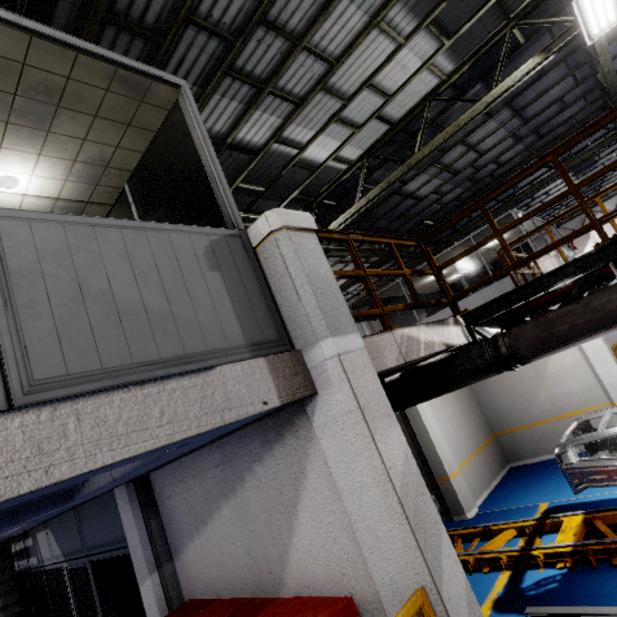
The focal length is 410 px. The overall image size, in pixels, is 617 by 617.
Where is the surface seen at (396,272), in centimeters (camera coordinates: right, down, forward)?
(117, -48, 548)

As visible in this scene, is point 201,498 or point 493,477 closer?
point 201,498

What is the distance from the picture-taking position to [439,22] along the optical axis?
7501mm

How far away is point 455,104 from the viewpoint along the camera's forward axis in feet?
33.0

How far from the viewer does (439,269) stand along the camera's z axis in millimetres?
6282

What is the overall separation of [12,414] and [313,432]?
220 centimetres

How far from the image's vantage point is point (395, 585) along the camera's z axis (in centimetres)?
305

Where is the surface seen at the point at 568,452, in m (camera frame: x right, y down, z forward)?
(4.02, 2.22, 6.36)

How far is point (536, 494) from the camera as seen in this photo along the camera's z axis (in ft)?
32.4

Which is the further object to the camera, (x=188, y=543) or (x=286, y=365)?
(x=188, y=543)

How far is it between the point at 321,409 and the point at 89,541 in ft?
18.9

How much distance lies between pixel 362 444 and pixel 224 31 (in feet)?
20.0

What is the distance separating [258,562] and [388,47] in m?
8.31

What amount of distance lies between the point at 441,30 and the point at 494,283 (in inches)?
313

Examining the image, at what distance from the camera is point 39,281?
2.38 meters

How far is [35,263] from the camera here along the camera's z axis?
2.42 meters

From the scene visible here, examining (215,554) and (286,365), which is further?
(215,554)

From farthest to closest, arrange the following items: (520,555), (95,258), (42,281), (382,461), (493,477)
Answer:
(493,477) → (520,555) → (382,461) → (95,258) → (42,281)

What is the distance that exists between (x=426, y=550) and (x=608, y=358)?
1049 centimetres

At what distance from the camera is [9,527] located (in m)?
4.45

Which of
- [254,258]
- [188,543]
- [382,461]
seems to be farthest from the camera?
[188,543]

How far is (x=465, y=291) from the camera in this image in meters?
6.05

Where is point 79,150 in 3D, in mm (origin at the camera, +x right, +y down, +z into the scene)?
(-2435, -1677, 4438)
